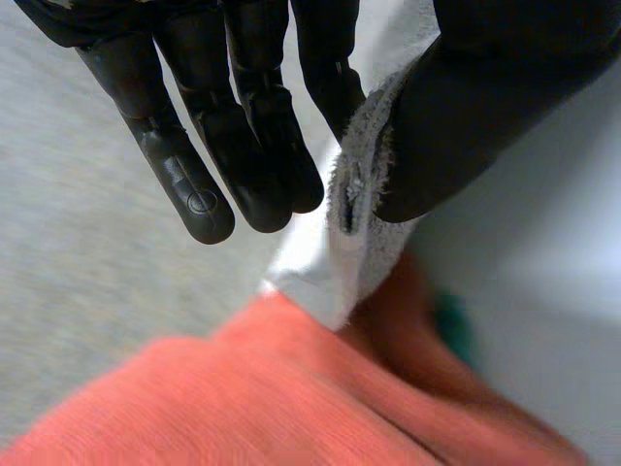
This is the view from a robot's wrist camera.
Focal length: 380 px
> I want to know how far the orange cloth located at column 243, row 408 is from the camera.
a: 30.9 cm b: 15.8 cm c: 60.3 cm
b
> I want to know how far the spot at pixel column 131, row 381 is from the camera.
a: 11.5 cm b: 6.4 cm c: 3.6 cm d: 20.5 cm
d
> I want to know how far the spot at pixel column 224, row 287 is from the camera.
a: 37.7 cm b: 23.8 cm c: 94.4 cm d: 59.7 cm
d
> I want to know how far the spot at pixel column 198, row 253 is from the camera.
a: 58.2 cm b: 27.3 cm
a
